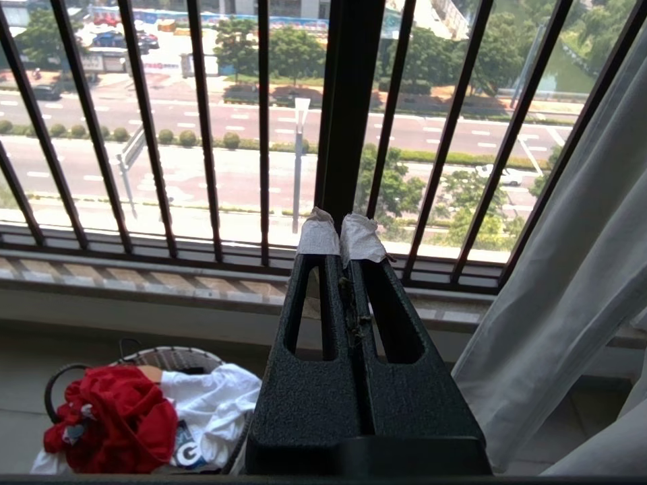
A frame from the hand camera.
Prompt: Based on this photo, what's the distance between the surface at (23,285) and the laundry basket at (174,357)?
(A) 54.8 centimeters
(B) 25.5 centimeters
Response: A

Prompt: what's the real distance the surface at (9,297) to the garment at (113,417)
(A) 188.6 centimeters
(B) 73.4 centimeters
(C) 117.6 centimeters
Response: B

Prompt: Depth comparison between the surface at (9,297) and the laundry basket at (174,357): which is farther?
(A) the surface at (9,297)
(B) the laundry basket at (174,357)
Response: A

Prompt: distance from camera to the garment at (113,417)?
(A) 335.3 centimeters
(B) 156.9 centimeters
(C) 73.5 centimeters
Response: C

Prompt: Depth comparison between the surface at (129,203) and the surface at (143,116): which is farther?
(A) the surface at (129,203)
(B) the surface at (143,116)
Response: A

